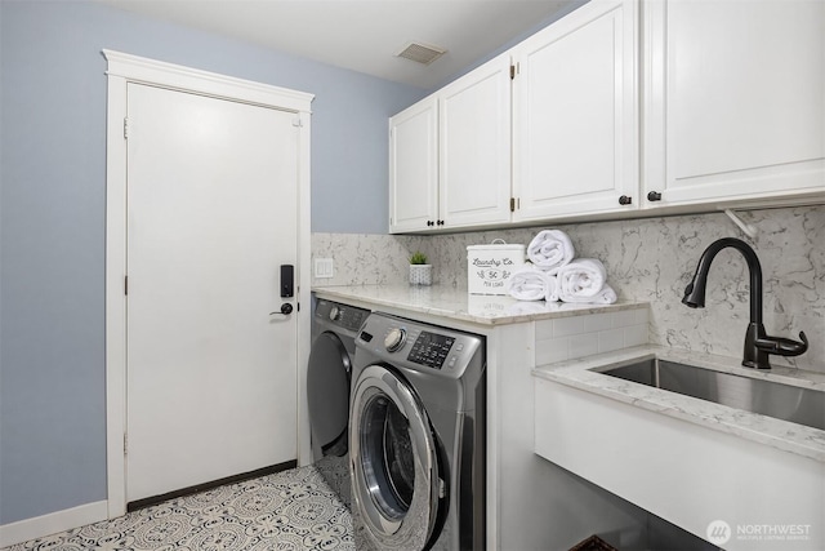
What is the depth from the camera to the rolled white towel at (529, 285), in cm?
173.6
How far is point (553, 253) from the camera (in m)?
1.769
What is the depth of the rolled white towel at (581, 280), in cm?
165.6
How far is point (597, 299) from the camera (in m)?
1.642
